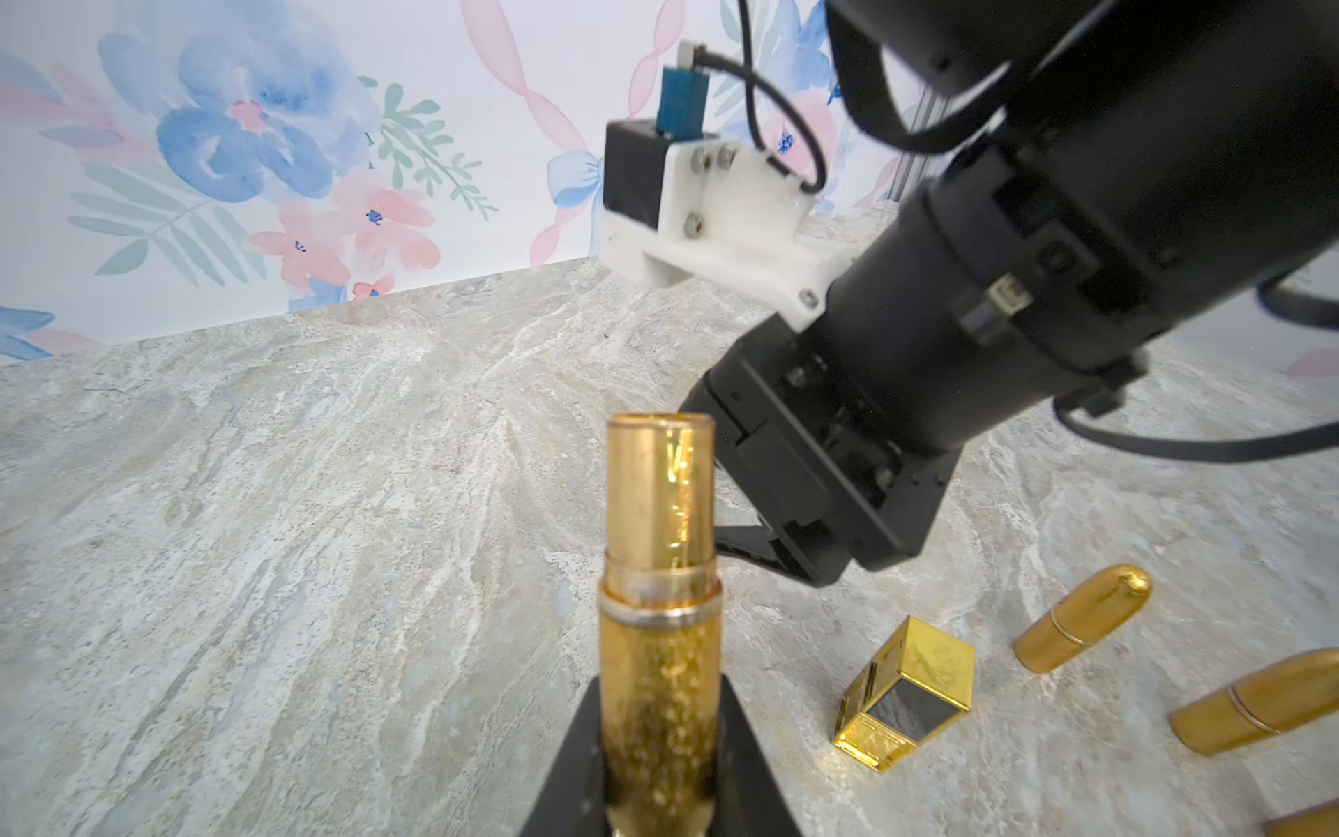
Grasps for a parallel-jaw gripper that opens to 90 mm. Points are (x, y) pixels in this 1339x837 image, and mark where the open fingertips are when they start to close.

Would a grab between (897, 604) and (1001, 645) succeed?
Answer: No

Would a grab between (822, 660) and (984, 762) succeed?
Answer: Yes

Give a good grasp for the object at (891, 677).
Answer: [[843, 662], [964, 730]]

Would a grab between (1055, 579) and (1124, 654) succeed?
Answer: Yes

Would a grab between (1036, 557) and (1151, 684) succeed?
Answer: Yes

